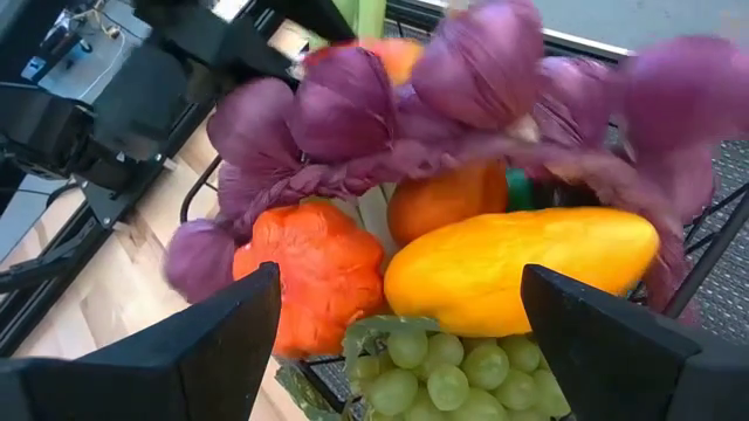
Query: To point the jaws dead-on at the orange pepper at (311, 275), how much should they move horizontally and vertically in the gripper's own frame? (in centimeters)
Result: Move the gripper 3.6 cm left and 2.8 cm down.
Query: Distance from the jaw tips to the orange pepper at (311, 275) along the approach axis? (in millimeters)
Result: Looks like 49 mm.
